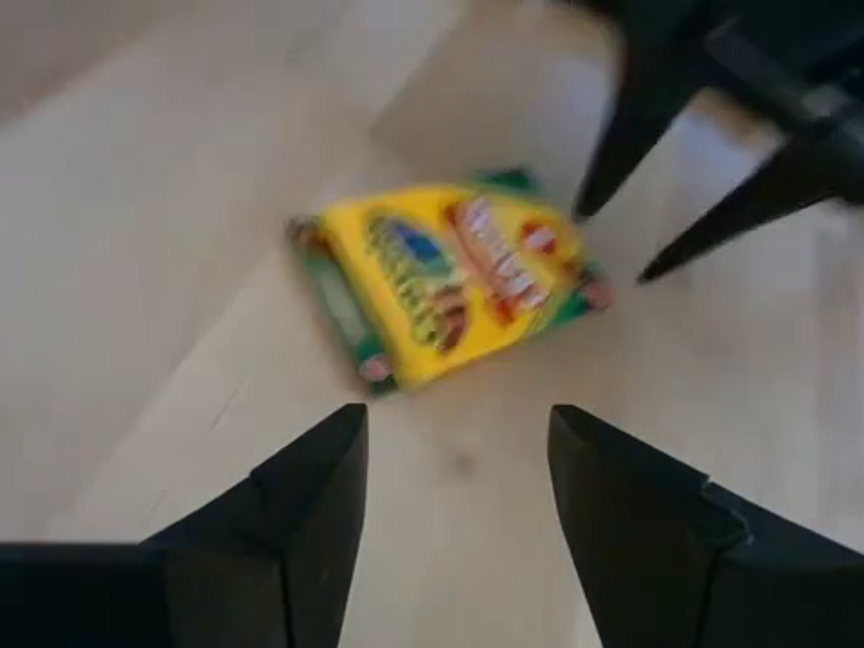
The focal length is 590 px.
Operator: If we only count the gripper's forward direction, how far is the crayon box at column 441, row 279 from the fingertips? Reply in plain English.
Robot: Along the tool axis, the crayon box at column 441, row 279 sits beyond the tool tip by 9.8 cm.
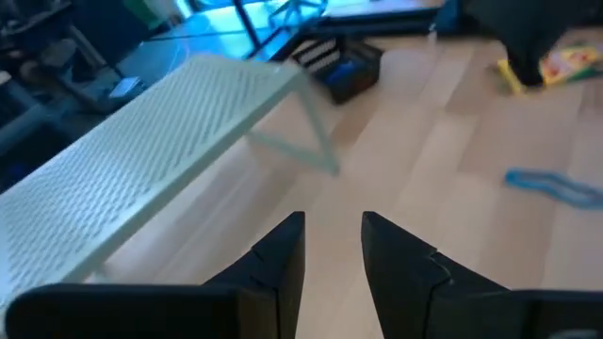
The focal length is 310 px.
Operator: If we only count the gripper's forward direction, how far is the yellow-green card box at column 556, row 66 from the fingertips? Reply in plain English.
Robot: Along the tool axis, the yellow-green card box at column 556, row 66 sits beyond the tool tip by 31.4 cm.
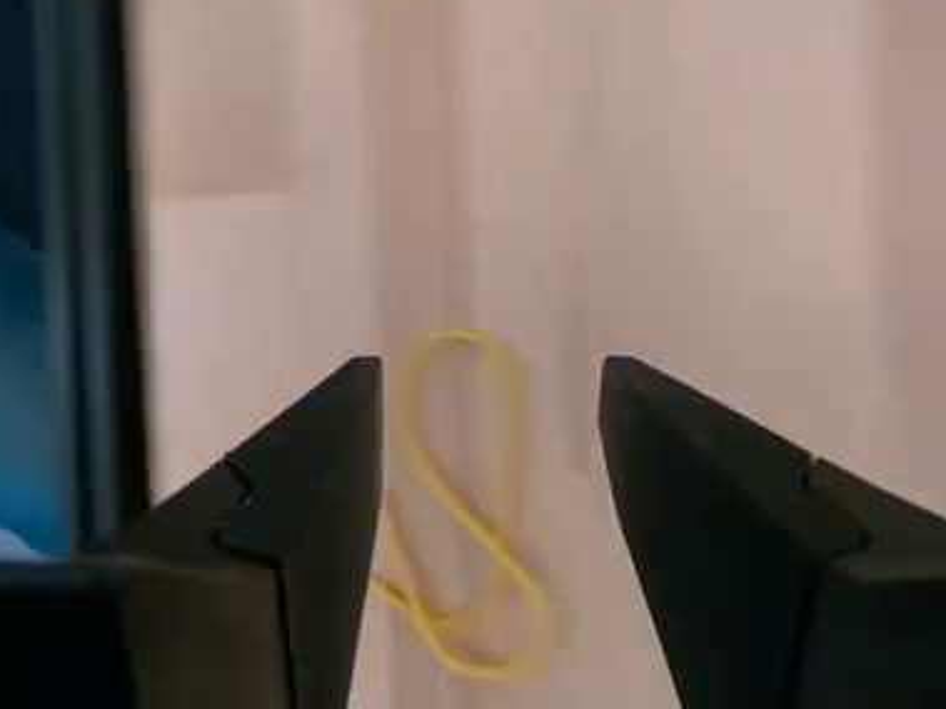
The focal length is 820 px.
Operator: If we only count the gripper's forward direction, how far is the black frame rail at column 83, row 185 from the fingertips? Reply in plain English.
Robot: Along the tool axis, the black frame rail at column 83, row 185 sits beyond the tool tip by 12.7 cm.
